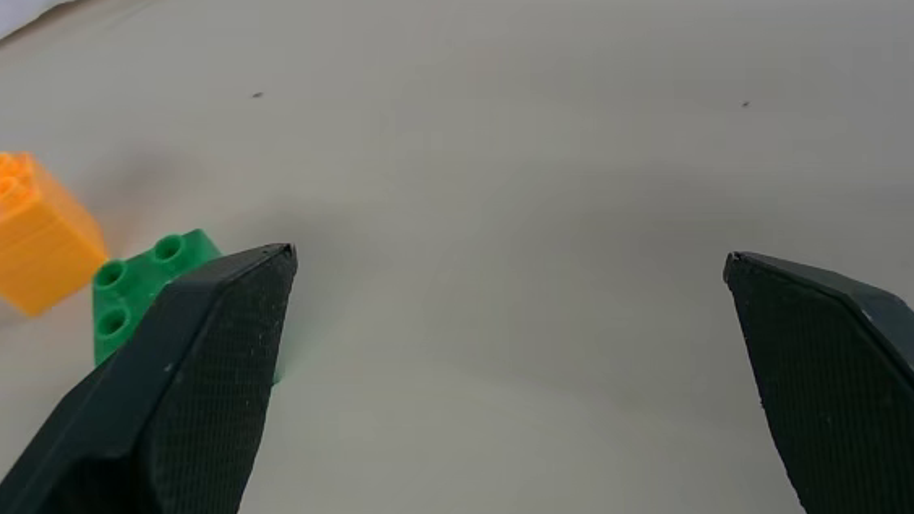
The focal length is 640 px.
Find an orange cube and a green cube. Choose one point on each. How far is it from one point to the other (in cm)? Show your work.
Orange cube: pixel (21, 235), depth ≈ 19.7 cm
Green cube: pixel (127, 286), depth ≈ 18.1 cm
Difference in the image plane ≈ 4.4 cm
Depth difference = 19.7 − 18.1 = 1.6 cm
Distance = √(difference in the image plane² + depth difference²) = √(4.4² + 1.6²) = 4.7 cm
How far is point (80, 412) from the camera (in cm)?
6.0
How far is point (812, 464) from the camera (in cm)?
7.7
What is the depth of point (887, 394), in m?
0.07
